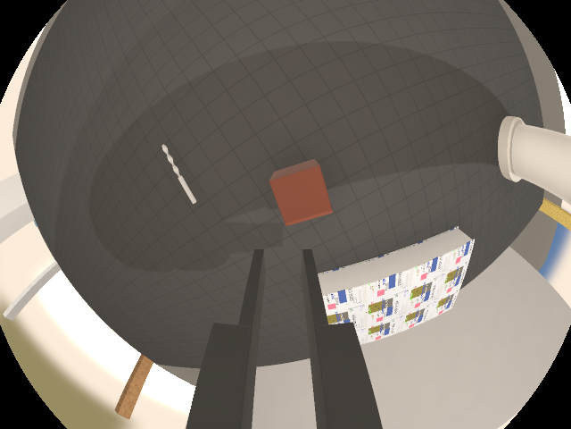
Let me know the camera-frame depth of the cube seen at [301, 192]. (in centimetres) Around 12.5cm
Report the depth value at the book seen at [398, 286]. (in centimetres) Around 15.9cm
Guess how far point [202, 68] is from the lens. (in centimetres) Around 11.8cm
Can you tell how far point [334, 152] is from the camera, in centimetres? Around 14.5cm
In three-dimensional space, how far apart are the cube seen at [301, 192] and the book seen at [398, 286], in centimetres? Around 13.9cm
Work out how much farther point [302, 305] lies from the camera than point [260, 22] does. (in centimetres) Around 11.7cm
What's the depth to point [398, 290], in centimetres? Around 16.2cm
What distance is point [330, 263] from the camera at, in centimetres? Around 18.9cm
